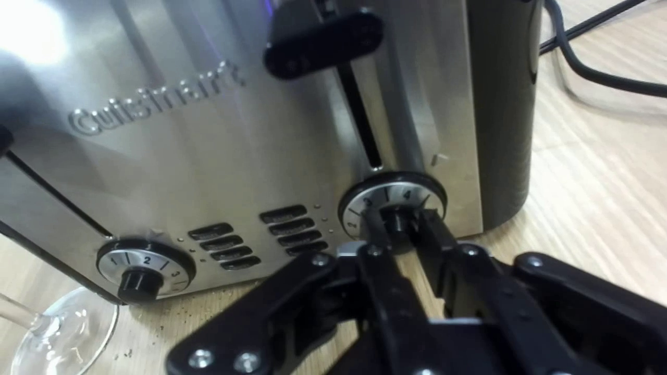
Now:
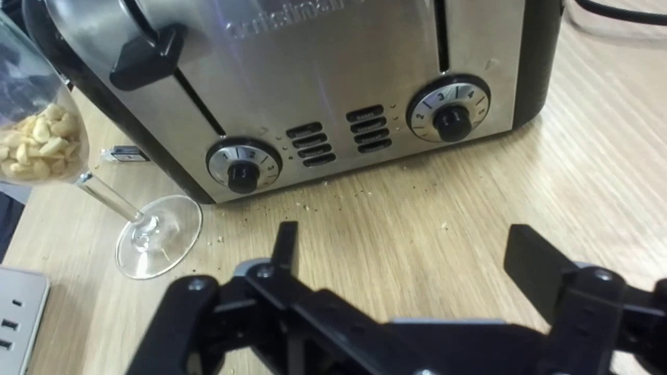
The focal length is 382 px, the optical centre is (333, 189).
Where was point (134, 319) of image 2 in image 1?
out of view
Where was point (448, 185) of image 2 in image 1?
hidden
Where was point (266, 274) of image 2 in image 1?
on the gripper
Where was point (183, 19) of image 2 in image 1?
[11, 109]
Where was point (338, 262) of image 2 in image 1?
out of view
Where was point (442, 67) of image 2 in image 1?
[372, 163]
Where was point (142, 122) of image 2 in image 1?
[3, 222]
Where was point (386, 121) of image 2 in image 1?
[313, 223]
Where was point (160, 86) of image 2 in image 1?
[10, 184]
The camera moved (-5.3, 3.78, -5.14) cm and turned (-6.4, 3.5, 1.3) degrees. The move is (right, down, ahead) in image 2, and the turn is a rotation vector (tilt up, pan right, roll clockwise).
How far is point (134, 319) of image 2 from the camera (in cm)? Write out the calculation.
Match in image 1: out of view, so can't triangulate
Estimated depth ~ 27.5 cm
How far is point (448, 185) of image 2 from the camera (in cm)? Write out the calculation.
Match in image 1: hidden, so can't triangulate
Estimated depth ~ 26.3 cm
